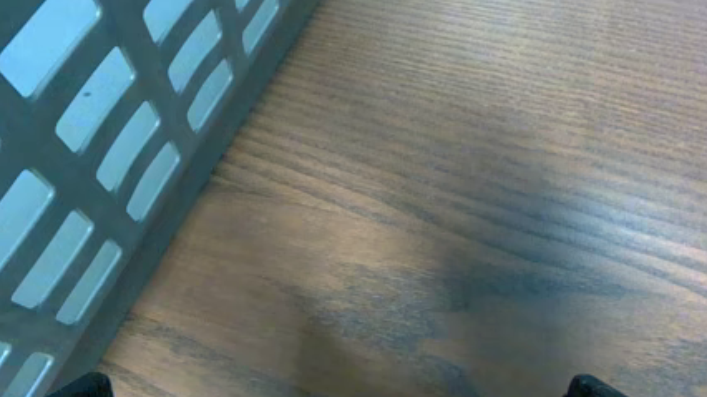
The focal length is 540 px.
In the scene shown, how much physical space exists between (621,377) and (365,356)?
0.085 m

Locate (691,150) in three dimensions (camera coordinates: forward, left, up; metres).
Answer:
(0.216, -0.132, 0.019)

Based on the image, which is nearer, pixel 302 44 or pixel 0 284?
pixel 0 284

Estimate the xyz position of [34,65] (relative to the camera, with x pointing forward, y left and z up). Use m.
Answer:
(0.247, 0.150, 0.062)

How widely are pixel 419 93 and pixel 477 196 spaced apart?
54 mm

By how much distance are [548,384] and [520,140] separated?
9.5 centimetres

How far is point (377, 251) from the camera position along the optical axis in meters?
0.203

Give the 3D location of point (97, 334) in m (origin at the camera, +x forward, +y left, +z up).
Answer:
(0.185, 0.090, -0.048)

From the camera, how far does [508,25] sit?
0.249 m

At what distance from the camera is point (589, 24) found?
0.247 meters

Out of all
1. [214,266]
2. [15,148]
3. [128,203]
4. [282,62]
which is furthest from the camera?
[282,62]

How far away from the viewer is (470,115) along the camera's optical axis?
8.99 inches

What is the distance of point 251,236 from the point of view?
209 mm

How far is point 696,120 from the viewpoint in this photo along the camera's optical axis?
22.2 cm

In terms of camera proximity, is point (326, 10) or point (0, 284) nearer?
point (0, 284)

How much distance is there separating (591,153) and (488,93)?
0.048m

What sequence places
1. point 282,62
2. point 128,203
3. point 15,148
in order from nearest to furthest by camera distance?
point 15,148 → point 128,203 → point 282,62

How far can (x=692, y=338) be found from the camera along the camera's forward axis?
0.184 meters

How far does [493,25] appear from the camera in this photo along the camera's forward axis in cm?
24.9

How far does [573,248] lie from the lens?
20.0cm

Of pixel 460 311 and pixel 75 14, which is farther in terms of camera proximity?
pixel 75 14

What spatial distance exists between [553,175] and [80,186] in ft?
0.551

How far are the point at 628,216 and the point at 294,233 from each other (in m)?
0.126
